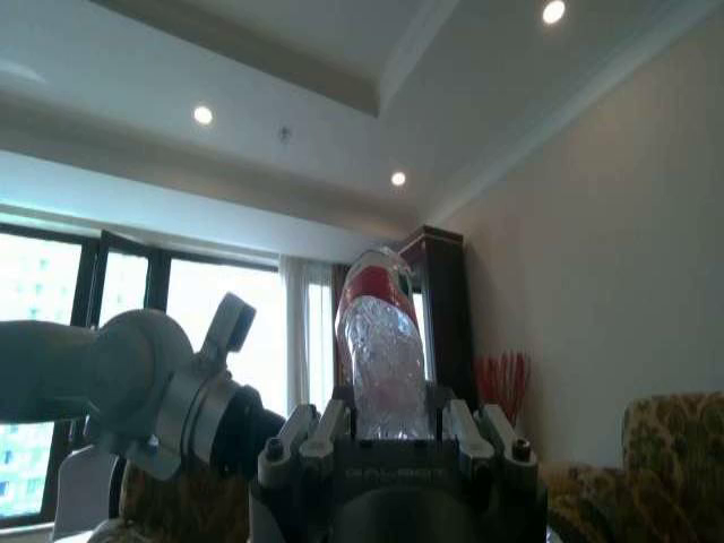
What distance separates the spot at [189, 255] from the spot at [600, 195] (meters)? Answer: 3.744 m
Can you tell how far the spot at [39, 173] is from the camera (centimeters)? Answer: Somewhere near 268.9 cm.
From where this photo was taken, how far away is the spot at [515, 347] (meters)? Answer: It's roughly 2.583 m from the lens.
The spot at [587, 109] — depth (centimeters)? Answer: Roughly 227.6 cm from the viewpoint.
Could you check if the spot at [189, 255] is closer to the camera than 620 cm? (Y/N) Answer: Y.
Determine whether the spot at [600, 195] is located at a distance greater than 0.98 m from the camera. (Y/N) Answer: Y.
